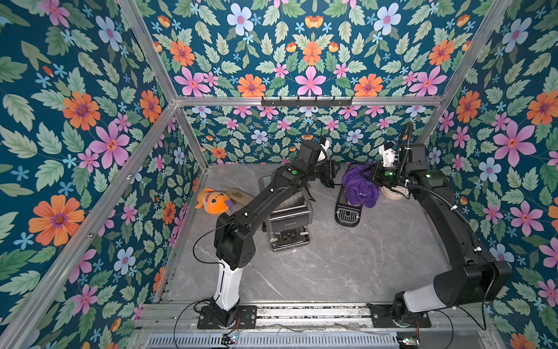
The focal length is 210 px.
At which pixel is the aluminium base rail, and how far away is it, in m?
(452, 326), 0.689 m
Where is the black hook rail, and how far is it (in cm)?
(316, 102), 93.3 cm
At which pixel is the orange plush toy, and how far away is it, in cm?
(216, 203), 95.6 cm
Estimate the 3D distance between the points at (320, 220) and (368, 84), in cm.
63.2
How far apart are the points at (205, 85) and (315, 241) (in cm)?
82.0
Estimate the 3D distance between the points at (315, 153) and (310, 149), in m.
0.030
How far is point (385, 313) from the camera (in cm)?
74.7
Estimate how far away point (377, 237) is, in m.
0.951
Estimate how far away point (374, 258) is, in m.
0.887
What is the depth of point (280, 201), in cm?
58.3
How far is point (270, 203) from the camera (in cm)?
55.5
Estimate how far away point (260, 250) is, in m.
0.907
